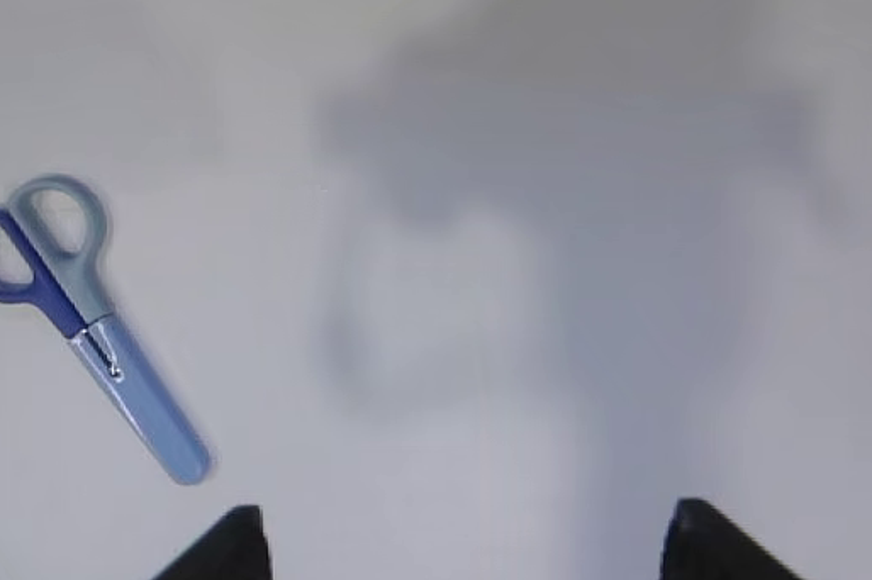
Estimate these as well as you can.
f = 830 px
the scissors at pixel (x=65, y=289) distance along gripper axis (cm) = 19.0
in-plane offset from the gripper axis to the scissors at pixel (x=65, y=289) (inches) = left by 5.5, down by 1.3
